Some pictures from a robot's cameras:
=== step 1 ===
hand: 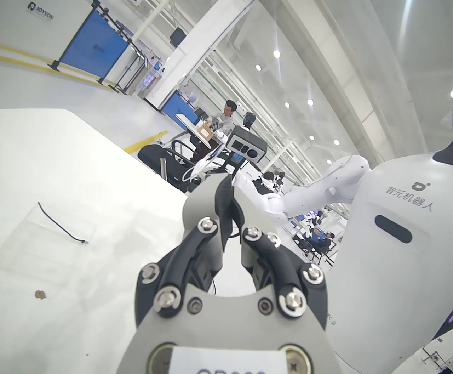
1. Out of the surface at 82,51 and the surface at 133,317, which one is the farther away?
Measured from the camera, the farther of the surface at 82,51 and the surface at 133,317 is the surface at 82,51.
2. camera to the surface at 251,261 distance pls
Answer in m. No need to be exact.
The camera is separated from the surface at 251,261 by 0.1 m.
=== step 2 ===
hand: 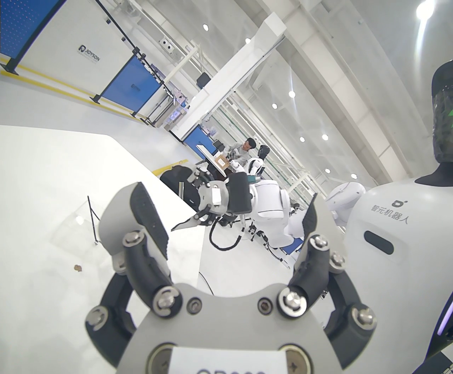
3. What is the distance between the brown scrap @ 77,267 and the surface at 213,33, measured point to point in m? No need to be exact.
Going straight from the brown scrap @ 77,267 to the surface at 213,33 covers 6.3 m.
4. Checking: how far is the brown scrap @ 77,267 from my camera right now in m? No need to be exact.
The distance from the camera to the brown scrap @ 77,267 comes out to 0.3 m.
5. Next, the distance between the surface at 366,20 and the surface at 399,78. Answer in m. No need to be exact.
As the crow flies, the surface at 366,20 to the surface at 399,78 is 1.1 m.
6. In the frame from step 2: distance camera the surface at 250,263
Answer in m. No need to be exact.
The depth of the surface at 250,263 is 3.0 m.
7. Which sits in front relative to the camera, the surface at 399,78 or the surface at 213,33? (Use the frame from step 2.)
Comparing the surface at 399,78 with the surface at 213,33, the nearer to the camera is the surface at 399,78.
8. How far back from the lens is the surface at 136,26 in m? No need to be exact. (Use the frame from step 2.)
The surface at 136,26 lies at roughly 4.2 m from the camera.
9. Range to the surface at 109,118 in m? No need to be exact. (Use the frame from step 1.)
The distance from the camera to the surface at 109,118 is 2.6 m.
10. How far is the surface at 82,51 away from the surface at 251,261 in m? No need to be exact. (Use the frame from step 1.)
Going straight from the surface at 82,51 to the surface at 251,261 covers 4.0 m.
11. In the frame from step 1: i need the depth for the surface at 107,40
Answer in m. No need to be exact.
The surface at 107,40 lies at roughly 2.7 m from the camera.
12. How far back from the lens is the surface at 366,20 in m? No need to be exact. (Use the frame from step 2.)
Judging by eye, the surface at 366,20 is 2.3 m from the camera.
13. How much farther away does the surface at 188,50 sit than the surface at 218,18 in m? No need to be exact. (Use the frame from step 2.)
Depth-wise, the surface at 188,50 exceeds the surface at 218,18 by 0.7 m.
